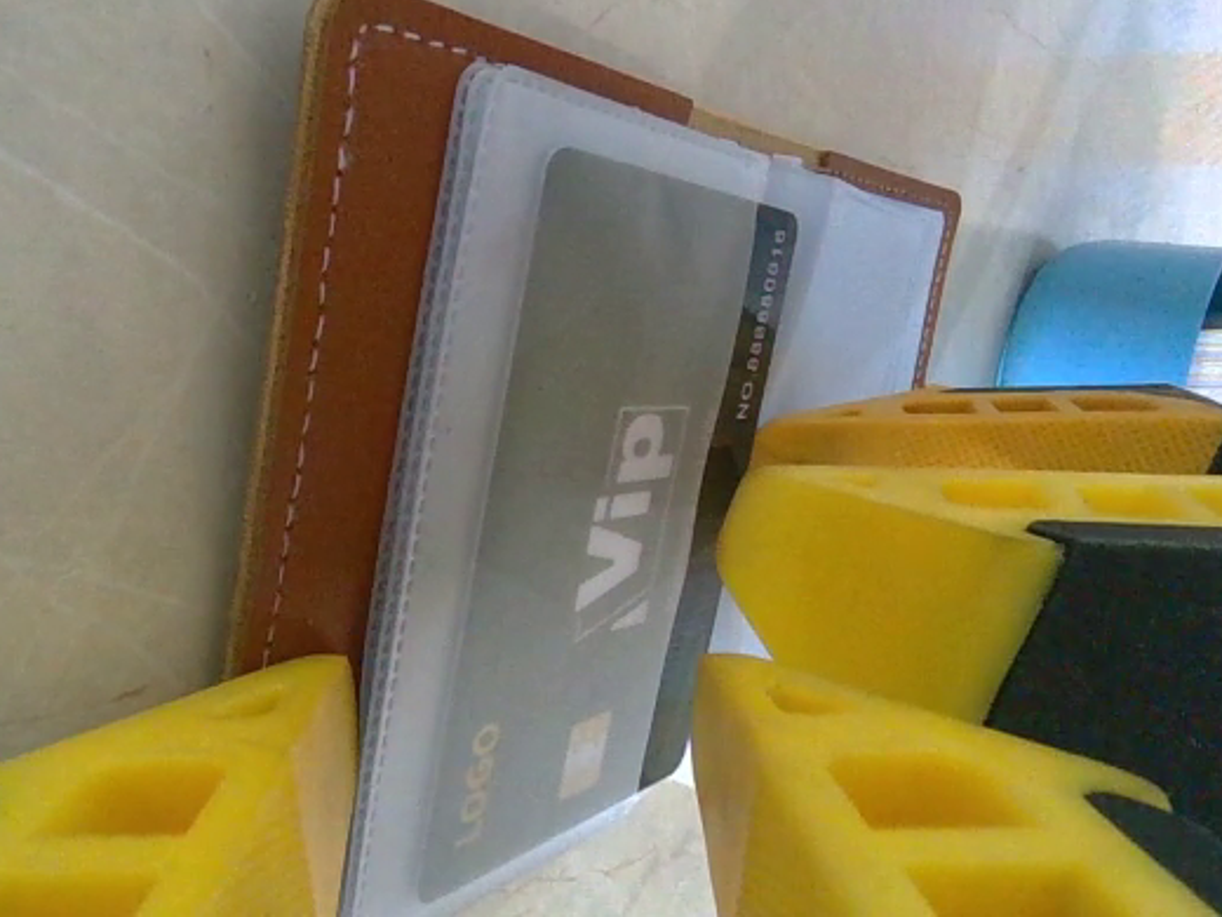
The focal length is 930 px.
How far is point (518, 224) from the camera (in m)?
0.093
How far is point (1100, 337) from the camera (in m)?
0.233
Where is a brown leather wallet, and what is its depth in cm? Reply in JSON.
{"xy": [391, 52], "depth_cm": 8.1}
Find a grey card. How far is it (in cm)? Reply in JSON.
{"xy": [630, 311], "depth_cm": 10.8}
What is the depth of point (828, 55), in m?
0.153
